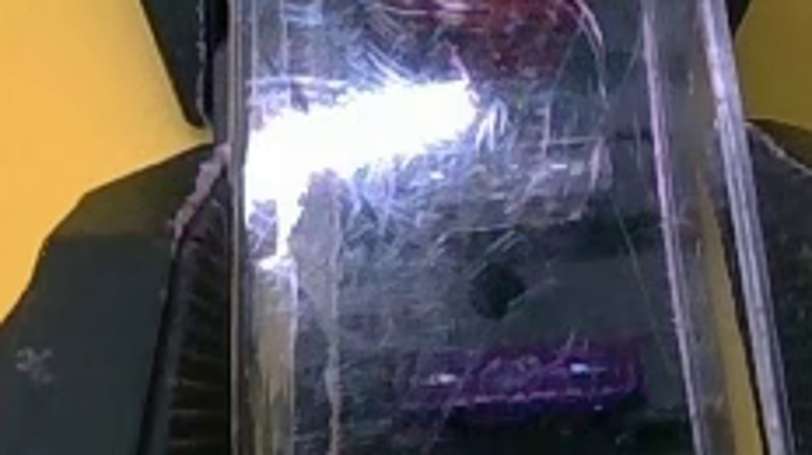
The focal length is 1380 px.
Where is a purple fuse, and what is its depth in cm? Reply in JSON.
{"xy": [547, 379], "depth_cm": 9.6}
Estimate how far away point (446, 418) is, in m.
0.095
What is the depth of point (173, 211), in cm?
8.1
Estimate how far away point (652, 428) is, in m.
0.095
